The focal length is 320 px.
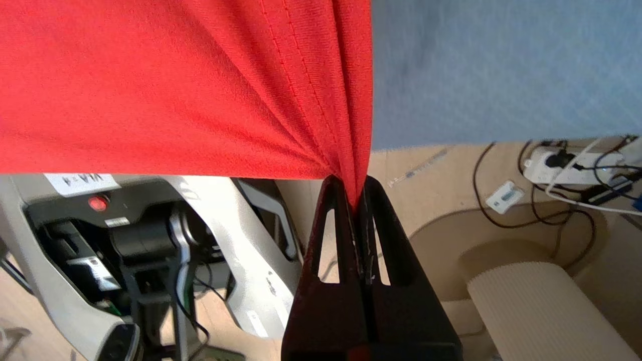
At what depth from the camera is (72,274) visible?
0.66 m

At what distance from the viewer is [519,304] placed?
31.56 inches

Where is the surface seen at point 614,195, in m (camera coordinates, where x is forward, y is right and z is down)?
(0.826, 0.755, 0.032)

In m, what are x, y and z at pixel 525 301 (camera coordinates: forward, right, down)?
(0.802, 0.508, 0.297)

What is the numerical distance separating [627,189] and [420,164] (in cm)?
54.4

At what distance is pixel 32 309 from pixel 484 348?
159.6 centimetres

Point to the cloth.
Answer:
(176, 85)

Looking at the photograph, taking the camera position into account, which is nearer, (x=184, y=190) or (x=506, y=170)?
(x=184, y=190)

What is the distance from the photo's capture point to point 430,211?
896 millimetres

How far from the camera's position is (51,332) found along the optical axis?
1.11 meters

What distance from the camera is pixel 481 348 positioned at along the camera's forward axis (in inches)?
48.54

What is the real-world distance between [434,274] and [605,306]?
0.51m

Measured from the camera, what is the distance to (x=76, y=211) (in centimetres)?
56.5

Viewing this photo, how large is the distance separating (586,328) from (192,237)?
0.90 metres

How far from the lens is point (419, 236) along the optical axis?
94.3cm

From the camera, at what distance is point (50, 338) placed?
3.701 ft

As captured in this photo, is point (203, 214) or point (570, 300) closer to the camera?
point (203, 214)

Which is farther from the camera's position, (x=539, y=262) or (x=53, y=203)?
(x=539, y=262)
